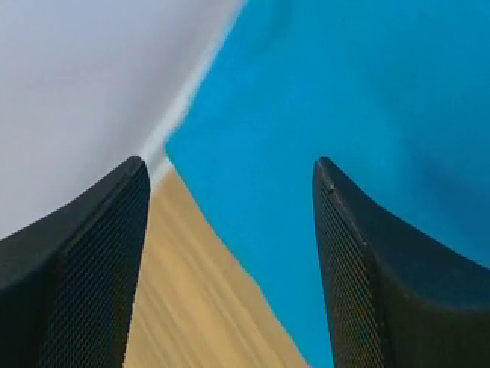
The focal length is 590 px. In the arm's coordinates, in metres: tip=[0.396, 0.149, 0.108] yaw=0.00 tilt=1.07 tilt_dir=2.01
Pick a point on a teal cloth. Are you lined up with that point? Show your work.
Teal cloth: at (487, 23)
Where the gripper would land if lowered straight down: (380, 156)
Error right in the image: about 0.041 m
Error up in the image: about 0.045 m
Image right, in the arm's axes = (cos(yaw), sin(yaw)) = (cos(0.00), sin(0.00)) = (1.000, 0.000)
Image up, in the arm's axes = (-sin(yaw), cos(yaw)) = (0.000, 1.000)
Move = error right * image right + error up * image up = 0.041 * (1.000, 0.000) + 0.045 * (0.000, 1.000) = (0.041, 0.045) m
Target = tip + move = (0.396, 0.149) + (0.041, 0.045) = (0.437, 0.194) m
Distance to move = sqrt(0.041^2 + 0.045^2) = 0.061 m
Lined up (within 0.02 m)? 0.061 >= 0.02, so no
